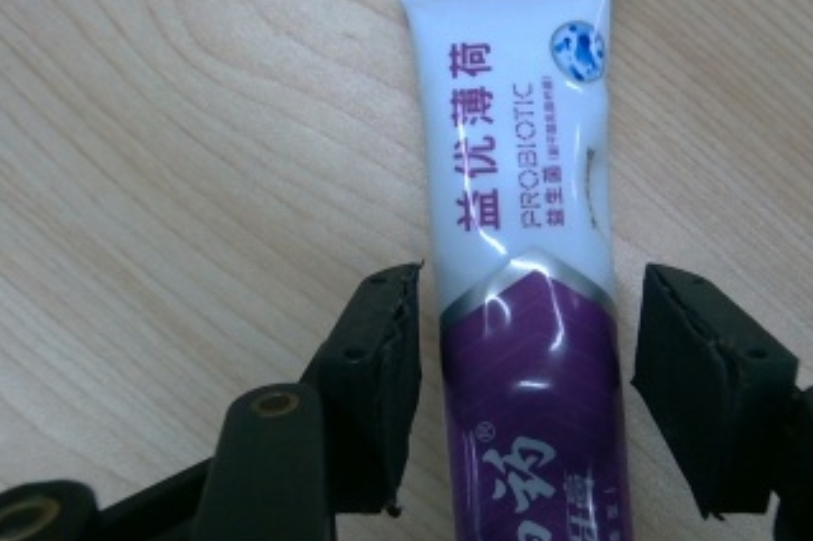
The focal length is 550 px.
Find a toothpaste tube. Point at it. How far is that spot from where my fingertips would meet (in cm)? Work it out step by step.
Where the fingertips would meet: pixel (528, 303), depth ~ 11.2 cm
Toothpaste tube: pixel (509, 31), depth ~ 10.9 cm
Forward = object depth - fingertip depth = 10.9 - 11.2 = -0.3 cm
Right of the fingertips ~ -0.4 cm
Down from the fingertips ~ -5.4 cm
Distance = sqrt(forward**2 + right**2 + down**2) = sqrt((-0.3)**2 + (-0.4)**2 + (-5.4)**2) = 5.4 cm
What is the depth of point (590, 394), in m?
0.100
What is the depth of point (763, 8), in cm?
12.5
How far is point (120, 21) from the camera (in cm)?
12.4
